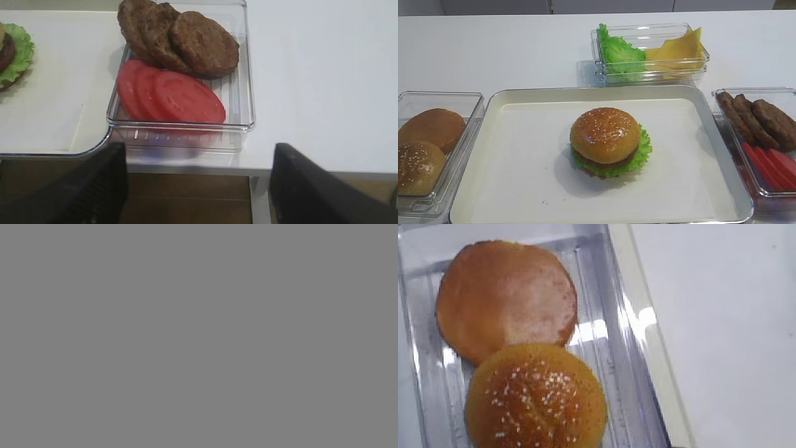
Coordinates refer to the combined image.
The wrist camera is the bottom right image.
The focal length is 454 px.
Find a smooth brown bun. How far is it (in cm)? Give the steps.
Position in the image: (505, 300)
Endpoints: (436, 313), (571, 282)
Size in the image = sqrt((571 - 436)^2 + (313 - 282)^2) = 139 px
Real size ≈ 9.3 cm
Distance = focal length * real size / size in the image = 454 * 9.3 / 139 = 30.4 cm
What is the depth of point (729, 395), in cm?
31.1
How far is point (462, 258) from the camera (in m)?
0.310
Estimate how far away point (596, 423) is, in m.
0.286
